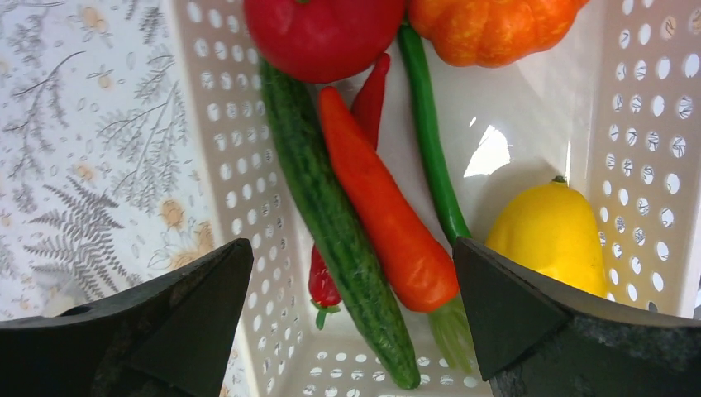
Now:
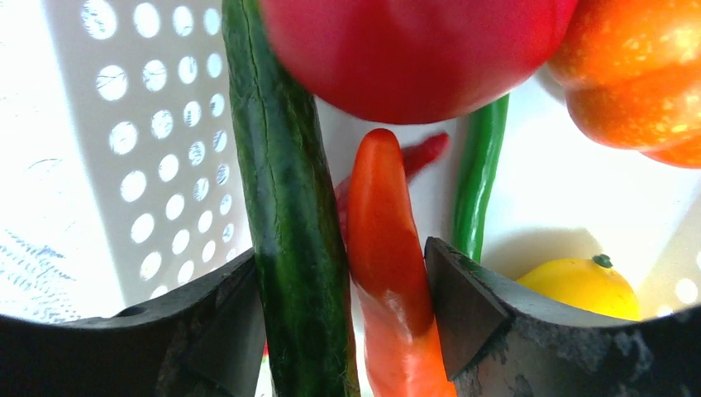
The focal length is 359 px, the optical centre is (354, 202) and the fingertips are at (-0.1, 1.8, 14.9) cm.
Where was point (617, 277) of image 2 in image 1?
[572, 190]
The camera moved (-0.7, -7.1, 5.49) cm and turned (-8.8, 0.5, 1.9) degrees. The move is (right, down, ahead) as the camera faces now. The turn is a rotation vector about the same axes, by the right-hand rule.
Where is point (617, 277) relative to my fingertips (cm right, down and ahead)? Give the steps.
Same point in image 1: (572, 190)
Lens distortion: small
Corrected for the turn = (572, 190) rotated by (8.8, -0.5, -1.9) degrees = (570, 127)
Parallax in y = 127 - 277 = -150 px
Pixels from centre = 127 - 202 = -75 px
Depth = (focal length * move down - pixels from centre * move ahead) / parallax = (359 * (-7.1) - (-75) * 5.49) / (-150) = (-2548.9 - (-411.75)) / (-150) = -2137.15 / (-150) = 14.2 cm
Right of the camera: about 10.6 cm
Down from the camera: about 3.0 cm
From the fingertips = (right, down, depth) - fingertips = (10.6, 3.0, 14.2) - (-0.1, 1.8, 14.9) = (10.7, 1.2, -0.7) cm
Between the fingers? no
